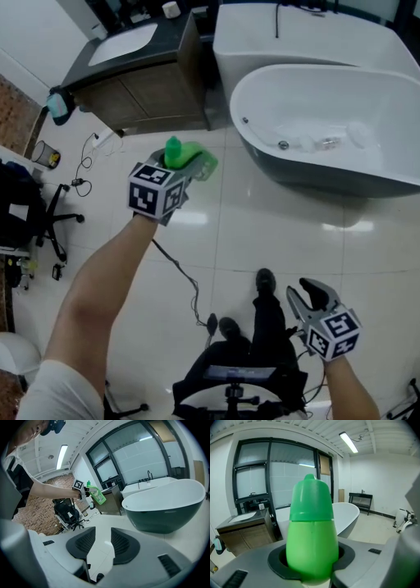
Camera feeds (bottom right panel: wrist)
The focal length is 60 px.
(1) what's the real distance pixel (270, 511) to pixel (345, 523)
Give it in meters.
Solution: 1.81 meters
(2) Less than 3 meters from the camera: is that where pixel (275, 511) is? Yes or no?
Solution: Yes
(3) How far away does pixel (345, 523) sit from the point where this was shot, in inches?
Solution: 42 inches
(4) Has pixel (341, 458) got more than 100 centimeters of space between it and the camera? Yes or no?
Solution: Yes
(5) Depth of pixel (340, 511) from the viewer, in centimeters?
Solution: 125 centimeters
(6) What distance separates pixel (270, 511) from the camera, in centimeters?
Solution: 123 centimeters
